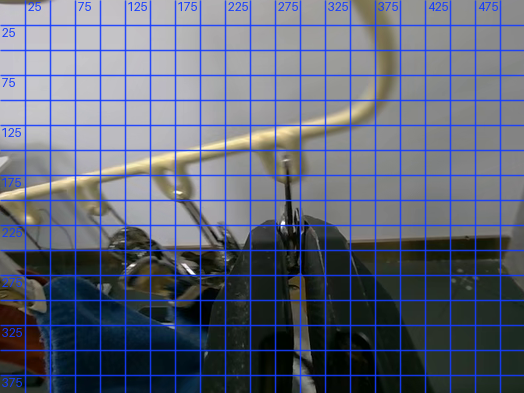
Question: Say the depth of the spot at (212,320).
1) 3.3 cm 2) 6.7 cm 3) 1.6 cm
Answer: 2

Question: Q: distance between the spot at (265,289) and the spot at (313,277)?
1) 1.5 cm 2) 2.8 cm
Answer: 1

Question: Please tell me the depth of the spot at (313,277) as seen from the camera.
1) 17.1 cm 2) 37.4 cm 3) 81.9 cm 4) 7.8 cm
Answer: 4

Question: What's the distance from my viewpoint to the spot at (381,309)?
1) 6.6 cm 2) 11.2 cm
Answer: 1

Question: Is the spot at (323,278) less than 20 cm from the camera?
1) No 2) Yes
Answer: 2

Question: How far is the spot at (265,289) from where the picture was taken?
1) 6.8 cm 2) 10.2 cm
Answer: 1

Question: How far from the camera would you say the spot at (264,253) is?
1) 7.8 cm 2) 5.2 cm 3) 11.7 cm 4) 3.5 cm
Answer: 1

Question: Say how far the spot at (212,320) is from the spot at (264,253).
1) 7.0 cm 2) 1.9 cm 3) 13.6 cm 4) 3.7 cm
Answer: 2

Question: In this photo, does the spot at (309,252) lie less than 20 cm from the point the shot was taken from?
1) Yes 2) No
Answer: 1

